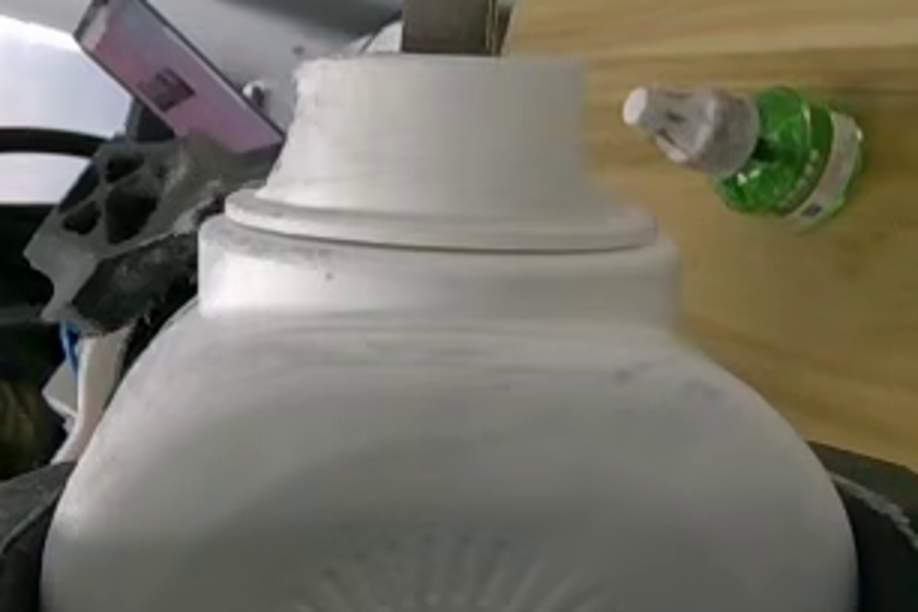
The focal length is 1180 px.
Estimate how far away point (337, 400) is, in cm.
7.4
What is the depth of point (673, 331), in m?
0.083
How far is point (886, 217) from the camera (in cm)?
40.0
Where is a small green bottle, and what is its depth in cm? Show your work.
Location: (781, 154)
Edges: (719, 189), (763, 90)
Span in pixels = √((763 − 719)² + (189 − 90)²) = 108 px
True span ≈ 3.6 cm
Distance = focal length × true span ÷ span in pixels = 1180 × 3.6 ÷ 108 = 39.3 cm
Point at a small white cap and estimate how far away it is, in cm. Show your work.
Location: (700, 127)
Edges: (649, 132), (757, 132)
Span in pixels = 757 − 649 = 108 px
True span ≈ 3.7 cm
Distance = focal length × true span ÷ span in pixels = 1180 × 3.7 ÷ 108 = 40.4 cm
